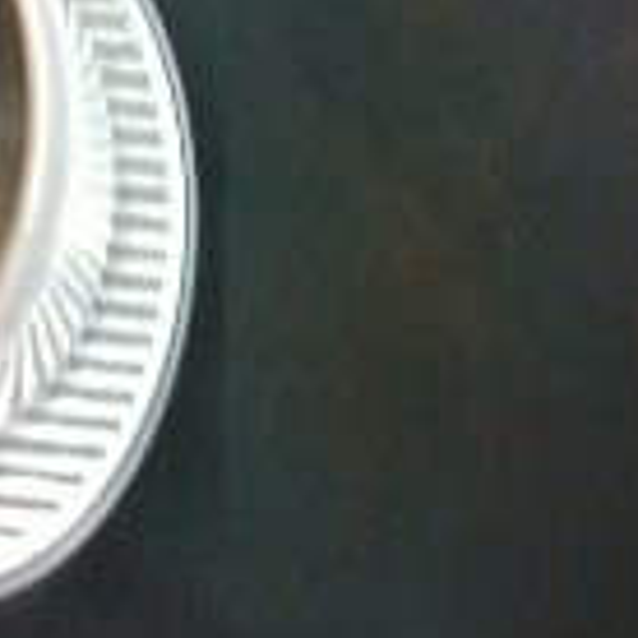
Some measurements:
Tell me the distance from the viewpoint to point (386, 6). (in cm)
Approx. 36.8 cm.
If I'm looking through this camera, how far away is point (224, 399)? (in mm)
Approx. 360 mm.
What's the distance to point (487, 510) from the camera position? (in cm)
Approx. 36.3 cm.
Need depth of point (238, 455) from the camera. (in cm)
Approx. 36.0 cm.
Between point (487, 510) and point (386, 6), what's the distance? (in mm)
Approx. 112 mm.
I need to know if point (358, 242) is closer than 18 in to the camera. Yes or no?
Yes.
